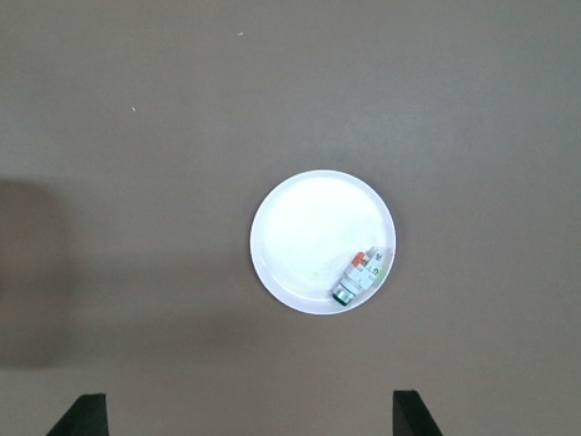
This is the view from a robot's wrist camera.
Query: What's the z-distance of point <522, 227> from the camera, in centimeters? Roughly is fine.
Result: 63
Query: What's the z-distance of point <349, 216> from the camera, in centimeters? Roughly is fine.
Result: 63
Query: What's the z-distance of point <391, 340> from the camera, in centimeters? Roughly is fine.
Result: 64
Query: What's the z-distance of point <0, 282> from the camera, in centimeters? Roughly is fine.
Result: 64
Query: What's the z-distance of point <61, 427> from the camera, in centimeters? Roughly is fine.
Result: 13
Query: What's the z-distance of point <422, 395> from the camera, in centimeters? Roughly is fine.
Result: 65
